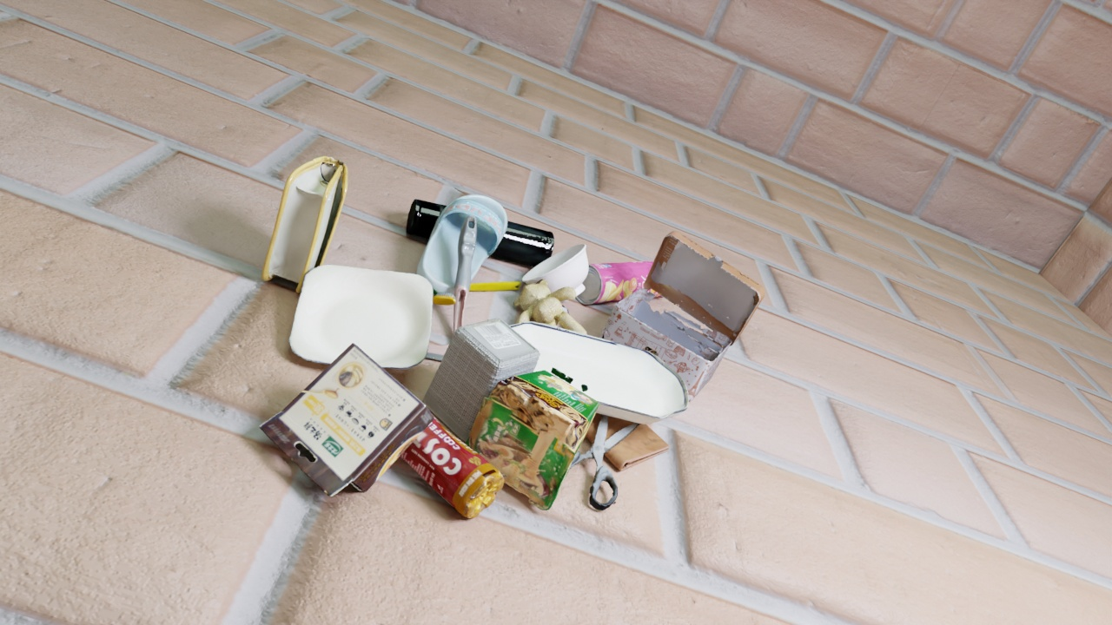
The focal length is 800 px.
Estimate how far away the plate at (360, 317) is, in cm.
98.4
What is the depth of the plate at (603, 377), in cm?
104.9
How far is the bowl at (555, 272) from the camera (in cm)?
129.9
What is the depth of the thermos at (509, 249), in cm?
134.9
